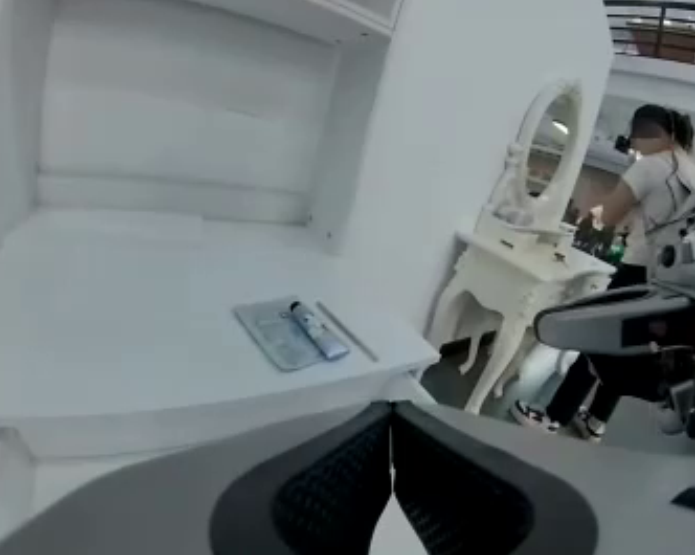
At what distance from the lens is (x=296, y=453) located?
0.074 metres

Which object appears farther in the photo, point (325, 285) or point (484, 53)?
point (484, 53)

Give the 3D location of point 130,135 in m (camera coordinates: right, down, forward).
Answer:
(-0.508, -0.314, 0.626)

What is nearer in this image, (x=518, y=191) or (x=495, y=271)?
(x=495, y=271)

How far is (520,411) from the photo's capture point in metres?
1.400

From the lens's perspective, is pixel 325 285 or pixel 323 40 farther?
pixel 323 40

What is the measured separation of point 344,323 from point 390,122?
0.697 m

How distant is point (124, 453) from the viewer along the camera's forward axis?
34.6 centimetres

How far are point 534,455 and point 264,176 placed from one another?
85.7 cm

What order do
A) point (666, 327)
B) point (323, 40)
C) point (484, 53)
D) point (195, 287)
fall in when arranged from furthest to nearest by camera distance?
point (484, 53)
point (323, 40)
point (195, 287)
point (666, 327)

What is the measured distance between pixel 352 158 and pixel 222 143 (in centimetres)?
33.1

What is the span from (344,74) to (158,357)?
0.729 meters

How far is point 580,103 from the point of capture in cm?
121.8

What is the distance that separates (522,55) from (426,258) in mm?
962

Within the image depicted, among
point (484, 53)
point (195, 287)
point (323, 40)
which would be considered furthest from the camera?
point (484, 53)

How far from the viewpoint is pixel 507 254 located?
1.146 meters

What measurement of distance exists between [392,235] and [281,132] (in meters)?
0.544

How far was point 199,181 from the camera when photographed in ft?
2.453

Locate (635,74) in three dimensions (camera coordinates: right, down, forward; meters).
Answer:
(3.238, -2.285, 2.292)

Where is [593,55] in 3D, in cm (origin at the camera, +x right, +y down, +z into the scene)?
(134.8, -123.0, 119.4)

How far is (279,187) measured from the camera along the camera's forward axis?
0.847 meters

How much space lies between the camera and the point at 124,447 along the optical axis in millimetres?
341

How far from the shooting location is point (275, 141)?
0.782 metres
